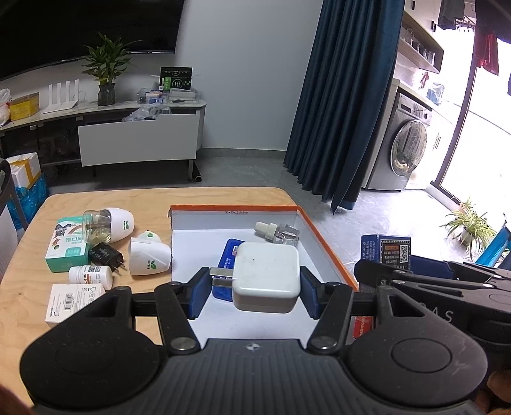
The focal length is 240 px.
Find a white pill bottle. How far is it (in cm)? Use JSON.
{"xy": [90, 276], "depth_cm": 23.8}
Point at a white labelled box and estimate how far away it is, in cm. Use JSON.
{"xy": [75, 298], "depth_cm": 20.9}
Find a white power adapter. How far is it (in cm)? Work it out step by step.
Pixel: (267, 279)
Endpoints: (210, 273), (299, 280)
Apparent size = sqrt((299 - 210)^2 + (280 - 273)^2) = 89 px
Real size: about 5.1 cm
Depth = focal length * real size / apparent size = 240 * 5.1 / 89 = 13.8 cm
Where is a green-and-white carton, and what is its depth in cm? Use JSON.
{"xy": [65, 244], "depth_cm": 26.5}
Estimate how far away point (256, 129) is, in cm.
164.6
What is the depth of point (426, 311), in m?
0.065
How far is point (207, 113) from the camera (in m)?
1.465
